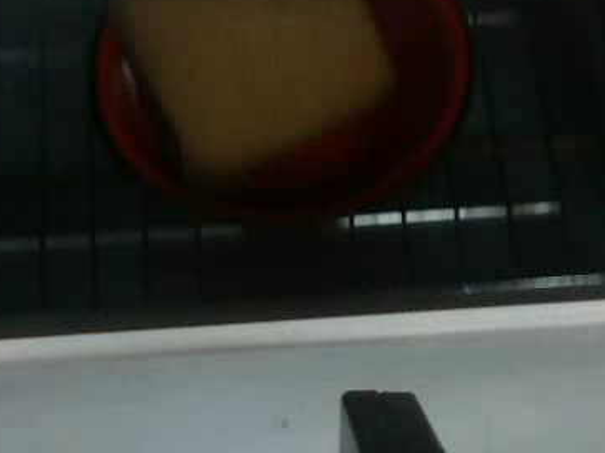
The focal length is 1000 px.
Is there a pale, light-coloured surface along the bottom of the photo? Yes, a pale surface runs along the bottom.
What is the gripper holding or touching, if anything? Nothing that can be seen
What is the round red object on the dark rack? A red bowl or dish
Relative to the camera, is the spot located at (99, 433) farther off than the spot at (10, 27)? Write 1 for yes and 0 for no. 0
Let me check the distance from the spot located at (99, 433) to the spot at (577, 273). 22.5cm.
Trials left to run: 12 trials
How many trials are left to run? There are 12 trials left to run.
